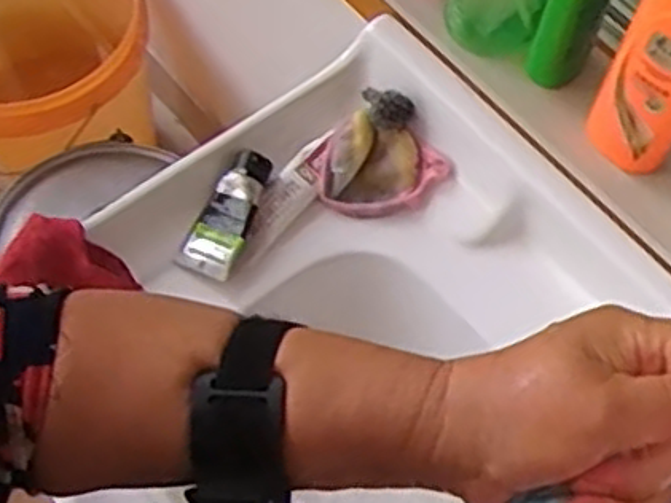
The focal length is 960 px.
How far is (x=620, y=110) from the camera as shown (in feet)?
2.36

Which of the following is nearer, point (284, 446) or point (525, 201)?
point (284, 446)

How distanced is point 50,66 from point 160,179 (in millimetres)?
797

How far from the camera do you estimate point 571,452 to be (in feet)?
1.14

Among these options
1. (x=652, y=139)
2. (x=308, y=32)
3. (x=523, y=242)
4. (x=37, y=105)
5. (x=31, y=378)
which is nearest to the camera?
(x=31, y=378)

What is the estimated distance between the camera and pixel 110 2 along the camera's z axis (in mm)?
1475

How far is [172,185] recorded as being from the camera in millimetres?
794

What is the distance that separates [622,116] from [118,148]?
75.7 centimetres

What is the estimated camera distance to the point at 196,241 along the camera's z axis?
797 mm

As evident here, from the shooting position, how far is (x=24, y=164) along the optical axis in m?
1.33

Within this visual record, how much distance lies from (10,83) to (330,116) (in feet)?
2.72

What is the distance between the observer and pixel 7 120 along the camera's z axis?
1.25m

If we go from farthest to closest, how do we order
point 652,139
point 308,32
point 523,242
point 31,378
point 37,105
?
point 308,32
point 37,105
point 523,242
point 652,139
point 31,378

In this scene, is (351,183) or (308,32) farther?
(308,32)

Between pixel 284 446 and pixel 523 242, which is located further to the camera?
pixel 523 242

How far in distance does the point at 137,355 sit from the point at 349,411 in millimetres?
84

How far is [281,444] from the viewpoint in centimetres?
36.5

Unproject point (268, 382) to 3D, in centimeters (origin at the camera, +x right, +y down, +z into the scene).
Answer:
(-2.6, 5.0, 36.7)

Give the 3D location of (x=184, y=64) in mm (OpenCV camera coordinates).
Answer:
(-249, -308, 1573)

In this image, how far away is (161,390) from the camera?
363 mm

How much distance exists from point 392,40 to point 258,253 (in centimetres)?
22.6

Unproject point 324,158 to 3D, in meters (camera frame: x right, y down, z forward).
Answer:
(-0.010, -0.081, 0.832)

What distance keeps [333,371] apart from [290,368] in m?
0.02
